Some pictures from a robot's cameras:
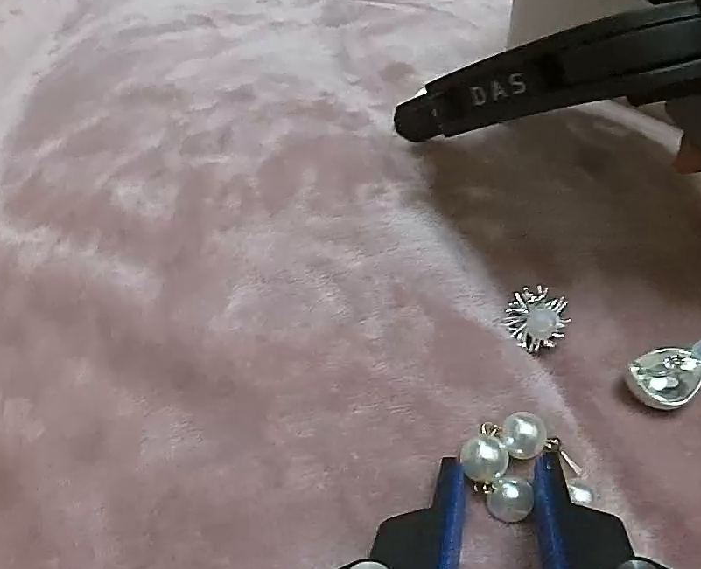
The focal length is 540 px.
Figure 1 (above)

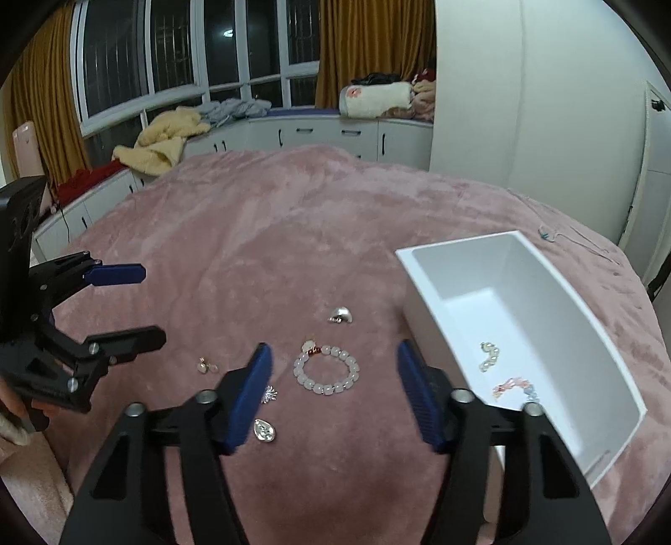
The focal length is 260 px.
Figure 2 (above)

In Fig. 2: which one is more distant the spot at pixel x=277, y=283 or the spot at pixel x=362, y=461 the spot at pixel x=277, y=283
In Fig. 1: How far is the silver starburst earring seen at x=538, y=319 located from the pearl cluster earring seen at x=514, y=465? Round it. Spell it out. five centimetres
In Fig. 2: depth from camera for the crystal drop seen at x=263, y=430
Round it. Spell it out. twenty-one centimetres
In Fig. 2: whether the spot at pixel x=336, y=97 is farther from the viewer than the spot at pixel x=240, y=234 yes
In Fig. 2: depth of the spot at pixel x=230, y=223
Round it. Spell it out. forty-one centimetres
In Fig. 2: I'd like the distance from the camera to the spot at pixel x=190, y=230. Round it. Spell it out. thirty-nine centimetres
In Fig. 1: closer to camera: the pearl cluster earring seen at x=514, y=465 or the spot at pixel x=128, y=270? the pearl cluster earring seen at x=514, y=465
